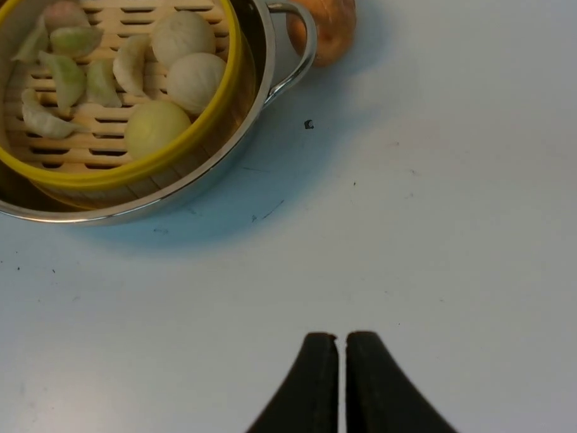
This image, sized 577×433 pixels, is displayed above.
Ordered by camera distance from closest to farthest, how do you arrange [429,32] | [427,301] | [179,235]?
1. [427,301]
2. [179,235]
3. [429,32]

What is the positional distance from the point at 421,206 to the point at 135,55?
10.12 inches

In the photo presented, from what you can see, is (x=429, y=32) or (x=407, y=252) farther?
(x=429, y=32)

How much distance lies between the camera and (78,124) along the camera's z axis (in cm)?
46.6

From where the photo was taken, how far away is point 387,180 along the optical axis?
462mm

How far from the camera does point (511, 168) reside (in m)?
0.45

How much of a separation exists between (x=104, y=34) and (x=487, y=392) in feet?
1.37

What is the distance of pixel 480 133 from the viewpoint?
46.8 cm

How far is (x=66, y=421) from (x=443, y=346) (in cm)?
27.4

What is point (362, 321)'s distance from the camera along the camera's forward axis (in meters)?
0.42

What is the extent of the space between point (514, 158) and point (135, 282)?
31.6 centimetres

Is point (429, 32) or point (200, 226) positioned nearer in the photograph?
point (200, 226)

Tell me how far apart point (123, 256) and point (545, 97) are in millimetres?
371

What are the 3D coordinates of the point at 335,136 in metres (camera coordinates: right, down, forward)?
(0.039, -0.068, 0.486)

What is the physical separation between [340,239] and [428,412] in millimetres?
364

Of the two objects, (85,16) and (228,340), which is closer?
(228,340)

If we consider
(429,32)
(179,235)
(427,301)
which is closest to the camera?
(427,301)

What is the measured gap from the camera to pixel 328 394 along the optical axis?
0.299 ft

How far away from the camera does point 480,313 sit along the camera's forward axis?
16.09 inches

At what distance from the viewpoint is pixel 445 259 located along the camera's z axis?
0.43 m

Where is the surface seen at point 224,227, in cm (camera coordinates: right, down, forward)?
(-5.1, 0.9, 46.4)

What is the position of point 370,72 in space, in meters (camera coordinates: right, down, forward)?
(0.073, -0.128, 0.508)

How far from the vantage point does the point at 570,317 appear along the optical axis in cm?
39.9
